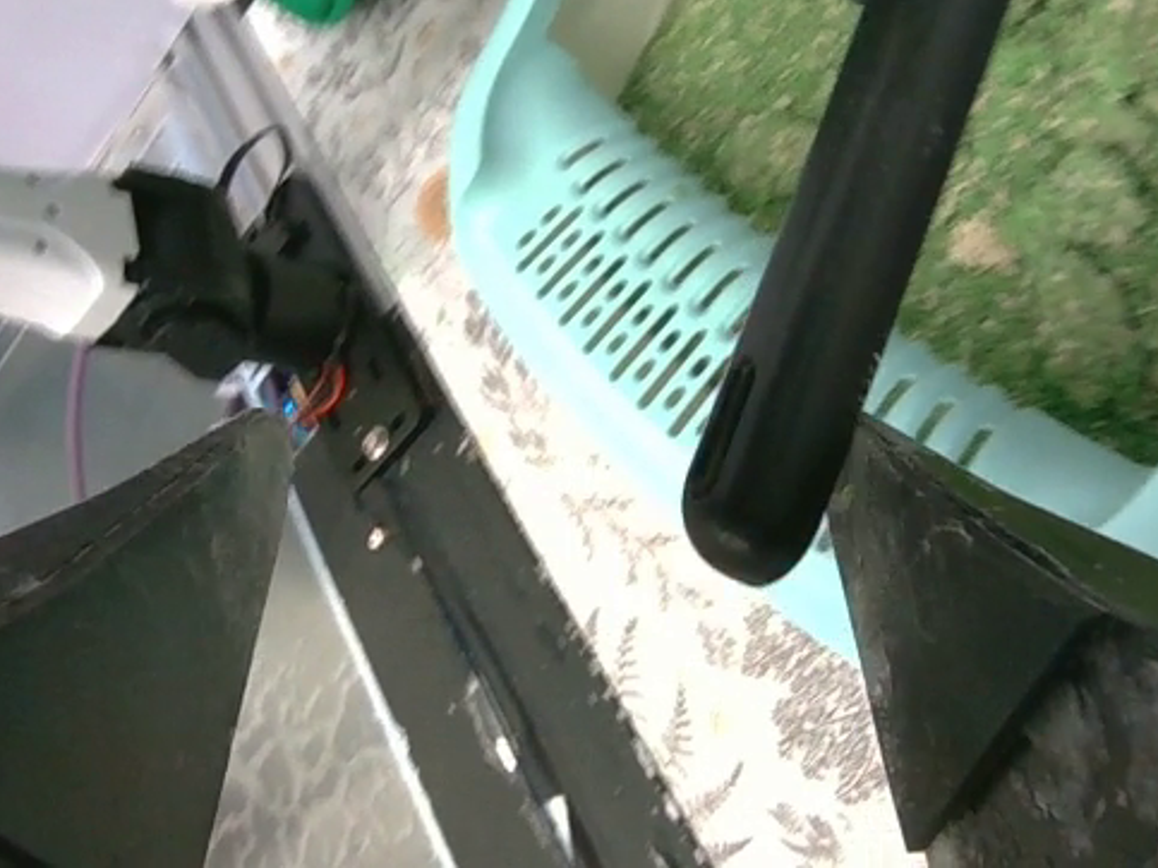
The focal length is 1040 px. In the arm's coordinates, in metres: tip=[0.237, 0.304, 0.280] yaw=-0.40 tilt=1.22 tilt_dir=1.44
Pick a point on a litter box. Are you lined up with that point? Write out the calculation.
Litter box: pixel (612, 257)
Spot straight below the gripper: (1025, 510)
Offset right in the picture ~ -0.097 m
Offset up in the picture ~ 0.083 m
Picture right, in the arm's axes = (cos(yaw), sin(yaw)) = (cos(-0.40), sin(-0.40)) = (0.921, -0.389)
Picture up, in the arm's axes = (-sin(yaw), cos(yaw)) = (0.389, 0.921)
Move = offset right * picture right + offset up * picture up = -0.097 * (0.921, -0.389) + 0.083 * (0.389, 0.921) = (-0.057, 0.114) m
Target = tip + move = (0.237, 0.304) + (-0.057, 0.114) = (0.180, 0.418) m
Length of the move = sqrt((-0.057)**2 + 0.114**2) = 0.127 m
Lined up (within 0.02 m)? 0.127 >= 0.02, so no
